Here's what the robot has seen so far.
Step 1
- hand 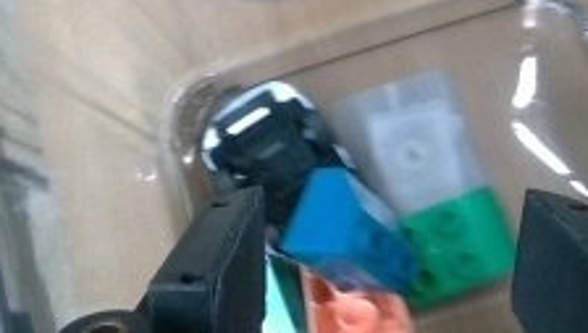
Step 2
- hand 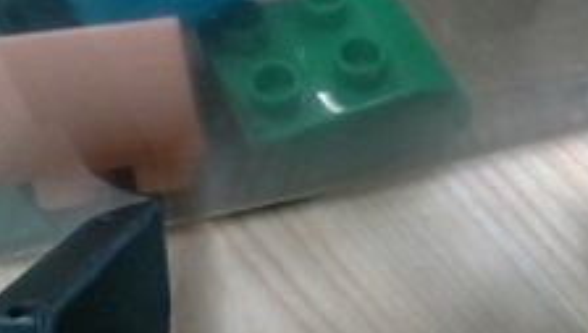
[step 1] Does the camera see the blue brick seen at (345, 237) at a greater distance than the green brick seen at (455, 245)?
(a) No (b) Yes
(a) No
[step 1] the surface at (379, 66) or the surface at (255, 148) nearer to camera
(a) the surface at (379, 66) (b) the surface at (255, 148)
(b) the surface at (255, 148)
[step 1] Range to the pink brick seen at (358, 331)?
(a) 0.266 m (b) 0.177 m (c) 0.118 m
(b) 0.177 m
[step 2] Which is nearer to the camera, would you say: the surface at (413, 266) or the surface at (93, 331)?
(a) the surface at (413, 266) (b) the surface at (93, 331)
(b) the surface at (93, 331)
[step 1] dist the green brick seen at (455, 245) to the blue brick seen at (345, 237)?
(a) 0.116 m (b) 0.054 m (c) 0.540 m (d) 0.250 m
(b) 0.054 m
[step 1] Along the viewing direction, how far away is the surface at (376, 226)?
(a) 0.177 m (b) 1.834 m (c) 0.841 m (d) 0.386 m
(a) 0.177 m
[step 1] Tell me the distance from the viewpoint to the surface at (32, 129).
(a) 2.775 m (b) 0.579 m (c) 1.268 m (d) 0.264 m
(d) 0.264 m
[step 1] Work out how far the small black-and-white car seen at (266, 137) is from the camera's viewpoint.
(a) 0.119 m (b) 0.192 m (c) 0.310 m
(b) 0.192 m
